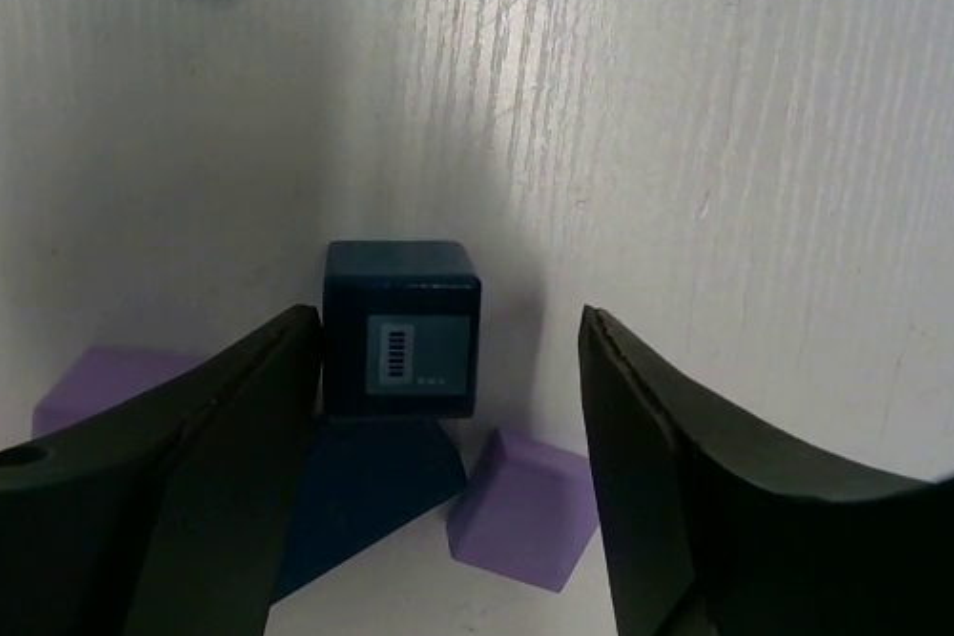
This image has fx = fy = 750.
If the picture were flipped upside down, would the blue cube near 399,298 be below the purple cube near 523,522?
Yes
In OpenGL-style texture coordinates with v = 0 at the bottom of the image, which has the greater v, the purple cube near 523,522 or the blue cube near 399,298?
The blue cube
